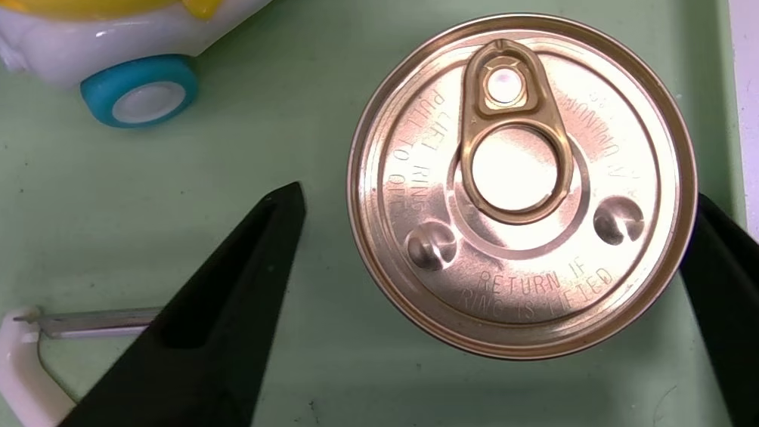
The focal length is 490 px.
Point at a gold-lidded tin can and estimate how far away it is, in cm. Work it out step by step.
Pixel: (523, 174)
Edge pixels: (348, 186), (695, 186)
Size in pixels = 695 − 348 = 347 px
Physical size ≈ 6.7 cm
Depth = focal length × physical size ÷ size in pixels = 490 × 6.7 ÷ 347 = 9.5 cm
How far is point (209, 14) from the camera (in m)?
0.114
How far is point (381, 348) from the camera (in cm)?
13.5
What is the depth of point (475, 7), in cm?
13.7
